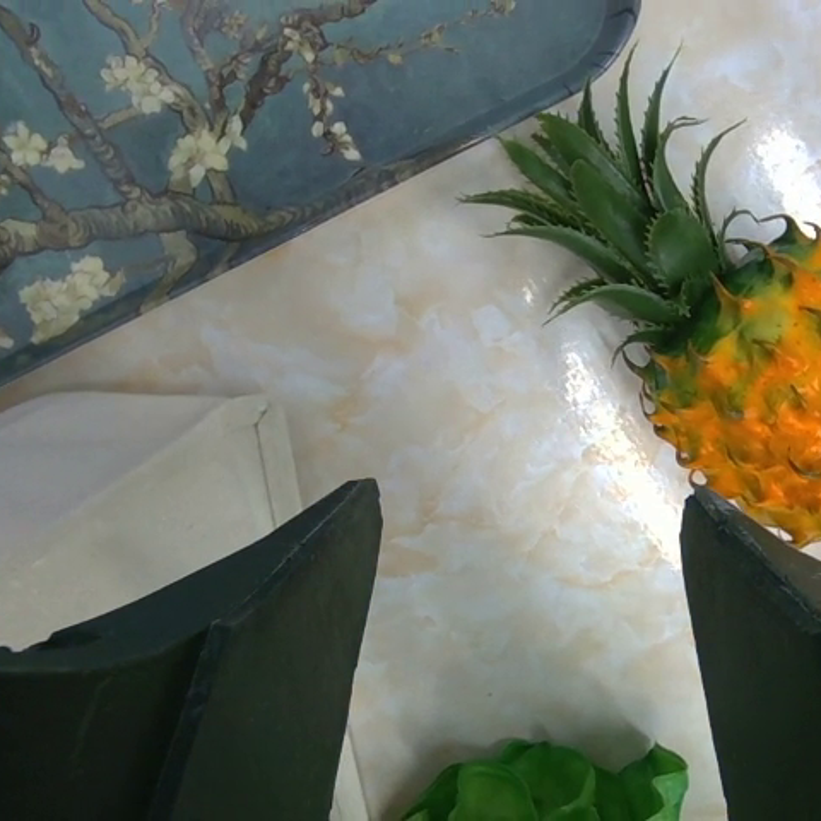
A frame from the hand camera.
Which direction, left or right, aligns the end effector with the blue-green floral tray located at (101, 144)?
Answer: That's left.
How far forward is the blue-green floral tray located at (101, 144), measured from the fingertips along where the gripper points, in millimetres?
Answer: 181 mm ahead.
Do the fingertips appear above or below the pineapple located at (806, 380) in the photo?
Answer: The fingertips appear below the pineapple located at (806, 380) in the photo.
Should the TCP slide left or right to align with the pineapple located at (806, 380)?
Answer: Right, no doubt.
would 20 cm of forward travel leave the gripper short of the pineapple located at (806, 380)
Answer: Nope.
